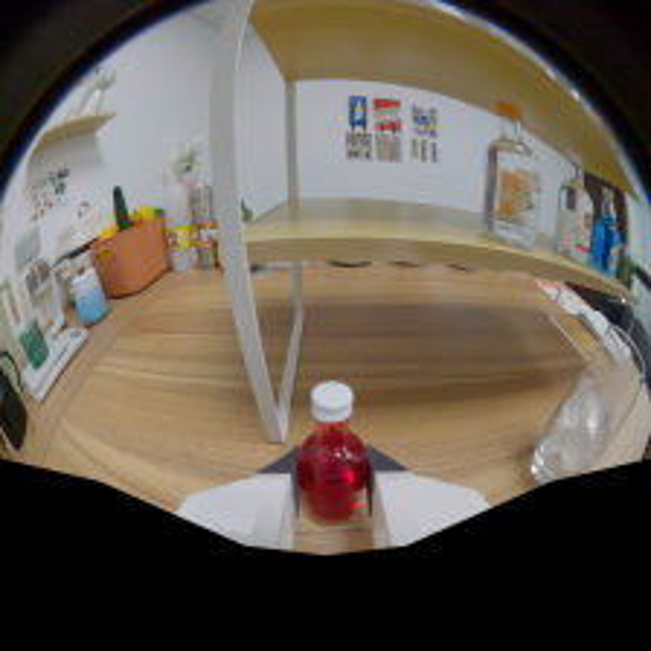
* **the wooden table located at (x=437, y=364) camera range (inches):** 10
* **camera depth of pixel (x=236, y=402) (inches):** 9
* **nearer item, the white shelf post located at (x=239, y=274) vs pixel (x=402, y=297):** white shelf post located at (x=239, y=274)
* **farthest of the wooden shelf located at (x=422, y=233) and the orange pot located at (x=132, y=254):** orange pot
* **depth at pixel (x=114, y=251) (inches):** 15
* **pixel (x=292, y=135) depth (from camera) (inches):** 9
